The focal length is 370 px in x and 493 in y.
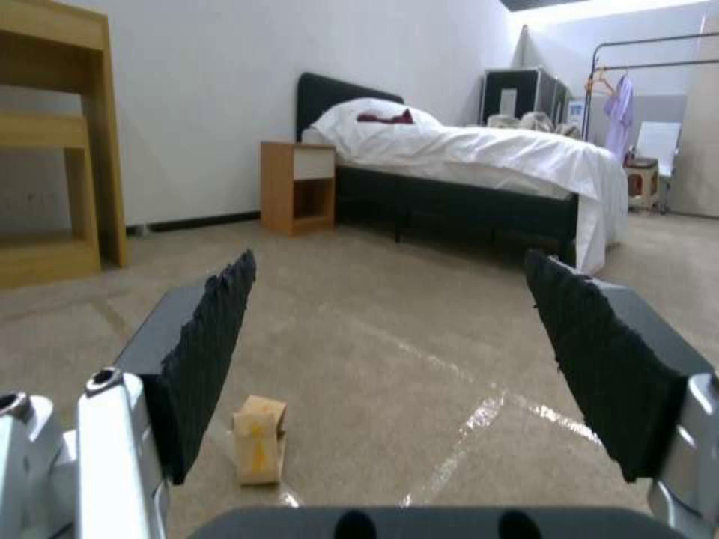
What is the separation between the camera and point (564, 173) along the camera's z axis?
5.599ft

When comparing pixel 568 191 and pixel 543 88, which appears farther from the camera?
pixel 543 88

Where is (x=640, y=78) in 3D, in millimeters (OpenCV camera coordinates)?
(3809, -1966, 4920)

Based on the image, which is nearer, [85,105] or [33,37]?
[33,37]

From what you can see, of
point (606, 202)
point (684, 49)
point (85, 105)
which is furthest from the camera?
point (684, 49)

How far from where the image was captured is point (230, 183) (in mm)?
2500

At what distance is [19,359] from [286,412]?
749 millimetres

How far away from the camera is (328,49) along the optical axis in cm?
300.6

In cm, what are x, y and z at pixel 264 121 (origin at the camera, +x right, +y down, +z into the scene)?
(-69.7, -82.0, 265.2)

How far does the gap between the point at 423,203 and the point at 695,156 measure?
15.330ft

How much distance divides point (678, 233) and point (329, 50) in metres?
3.386

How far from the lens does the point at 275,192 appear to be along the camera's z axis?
235.8 centimetres

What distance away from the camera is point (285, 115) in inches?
109.45

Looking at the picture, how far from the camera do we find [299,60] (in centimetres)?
280.6

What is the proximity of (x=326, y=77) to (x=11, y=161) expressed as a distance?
204.2 cm

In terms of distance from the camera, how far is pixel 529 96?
16.066ft

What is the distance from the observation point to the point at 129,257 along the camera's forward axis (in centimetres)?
177.3

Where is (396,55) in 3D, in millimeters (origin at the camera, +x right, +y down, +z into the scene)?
(367, -1645, 3690)

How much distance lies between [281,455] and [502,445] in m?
0.487

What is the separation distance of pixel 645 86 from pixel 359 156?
476.1cm

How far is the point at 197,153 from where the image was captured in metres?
2.303

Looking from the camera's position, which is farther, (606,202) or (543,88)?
(543,88)

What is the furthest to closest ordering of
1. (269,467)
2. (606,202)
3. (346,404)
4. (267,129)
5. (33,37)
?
1. (267,129)
2. (606,202)
3. (33,37)
4. (346,404)
5. (269,467)
